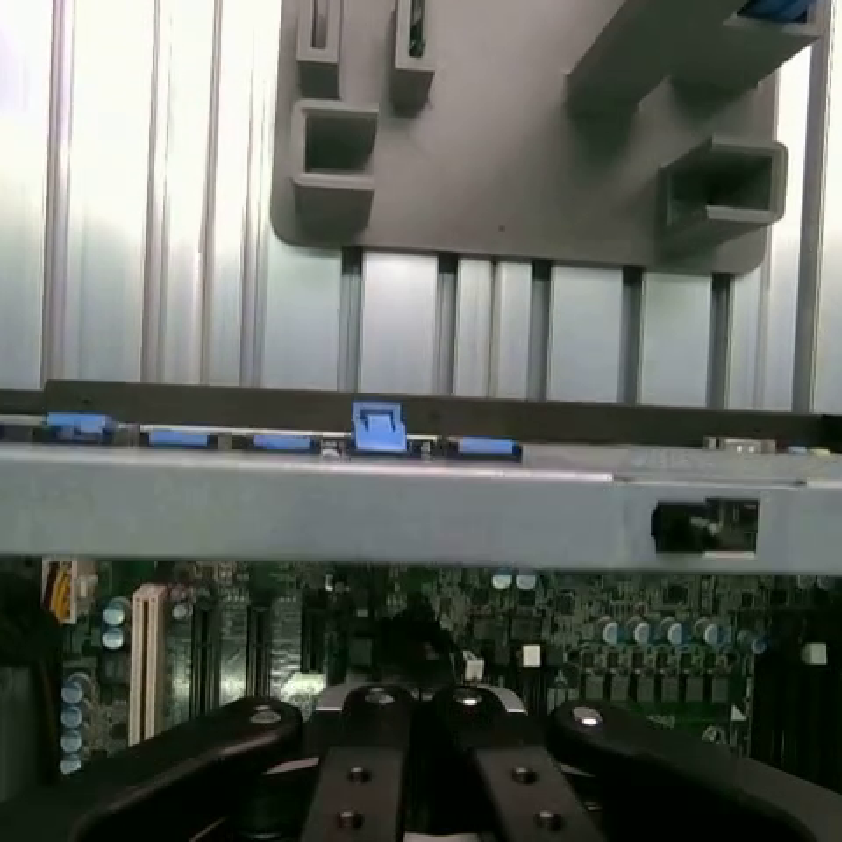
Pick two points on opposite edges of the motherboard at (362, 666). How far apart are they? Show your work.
Real size ≈ 27.3 cm
Edges: (64, 666), (753, 666)
Size in the image = 753 - 64 = 689 px
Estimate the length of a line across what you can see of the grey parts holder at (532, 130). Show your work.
Real size ≈ 21.0 cm
Edges: (276, 136), (772, 136)
Size in the image = 772 - 276 = 496 px
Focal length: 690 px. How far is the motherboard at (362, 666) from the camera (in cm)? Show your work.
Depth = focal length * real size / size in the image = 690 * 27.3 / 689 = 27.3 cm
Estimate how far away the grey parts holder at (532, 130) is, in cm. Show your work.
Depth = focal length * real size / size in the image = 690 * 21.0 / 496 = 29.2 cm
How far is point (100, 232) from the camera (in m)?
0.28
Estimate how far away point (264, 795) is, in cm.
9.7
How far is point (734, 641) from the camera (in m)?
0.28
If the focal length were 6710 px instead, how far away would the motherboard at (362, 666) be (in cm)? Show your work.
Depth = focal length * real size / size in the image = 6710 * 27.3 / 689 = 265.9 cm
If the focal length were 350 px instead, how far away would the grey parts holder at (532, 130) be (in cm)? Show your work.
Depth = focal length * real size / size in the image = 350 * 21.0 / 496 = 14.8 cm
